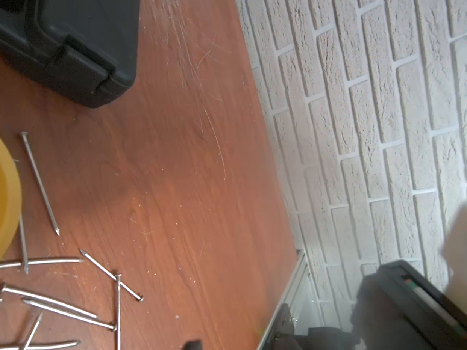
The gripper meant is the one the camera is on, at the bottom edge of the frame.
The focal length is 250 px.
(1) Which way is the black case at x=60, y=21 from the gripper, left or right? Reply in plain English.
Solution: Looks like left.
(2) how far forward must the claw go to be level with the black case
(in cm) Reply in plain English.
Solution: Something like 12.8 centimeters.
(3) Is the nail at x=23, y=134 to your left, gripper-wise? Yes or no?
Solution: yes
(4) How much more forward travel do the fingers need to be level with the nail at x=23, y=134, in cm? Reply in plain English.
Solution: It's 12.5 centimeters.
